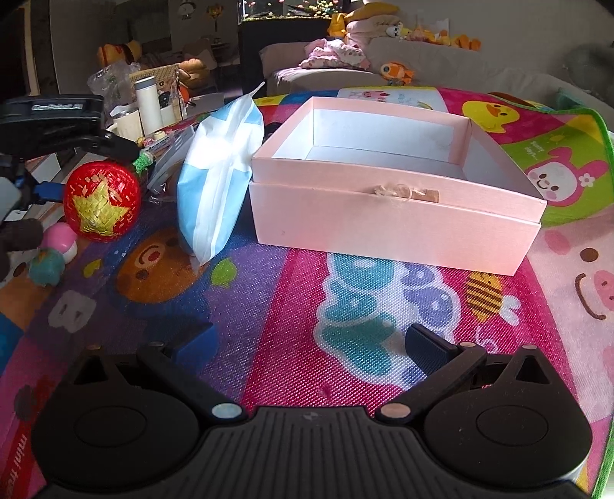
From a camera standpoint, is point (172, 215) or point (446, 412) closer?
point (446, 412)

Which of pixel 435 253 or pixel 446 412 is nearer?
pixel 446 412

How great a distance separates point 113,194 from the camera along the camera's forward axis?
181 millimetres

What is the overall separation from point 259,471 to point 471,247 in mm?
182

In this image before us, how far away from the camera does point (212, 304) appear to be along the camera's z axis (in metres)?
0.17

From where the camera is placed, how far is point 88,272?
0.612ft

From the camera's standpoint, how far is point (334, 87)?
1152mm

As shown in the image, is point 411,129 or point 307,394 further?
point 411,129

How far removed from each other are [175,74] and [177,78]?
0.087 ft

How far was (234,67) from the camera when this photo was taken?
3.19 meters

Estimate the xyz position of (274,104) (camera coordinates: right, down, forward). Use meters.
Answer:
(-0.065, -0.275, 0.454)

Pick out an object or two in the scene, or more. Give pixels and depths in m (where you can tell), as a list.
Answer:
- pink-and-teal toy [54, 252]
- thermos [148, 103]: 0.623 m
- colourful play mat [345, 306]: 0.168 m
- red woven ball [102, 199]: 0.175 m
- blue-white wipes pack [218, 169]: 0.159 m

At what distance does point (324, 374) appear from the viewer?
0.14m

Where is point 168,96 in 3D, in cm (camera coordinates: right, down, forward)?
(-44.2, -50.5, 70.1)

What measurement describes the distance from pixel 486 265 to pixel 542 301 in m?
0.06

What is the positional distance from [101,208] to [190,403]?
196mm

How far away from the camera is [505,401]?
0.05m

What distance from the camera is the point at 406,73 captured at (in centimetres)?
121.9
